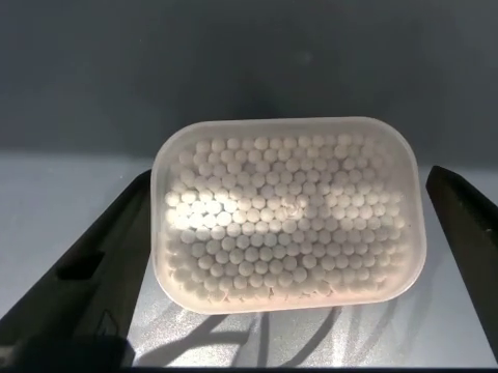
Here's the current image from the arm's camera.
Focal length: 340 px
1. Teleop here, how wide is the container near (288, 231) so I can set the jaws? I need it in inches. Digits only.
2.4
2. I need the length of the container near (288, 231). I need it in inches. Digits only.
3.4
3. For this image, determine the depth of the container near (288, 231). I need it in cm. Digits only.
10.7
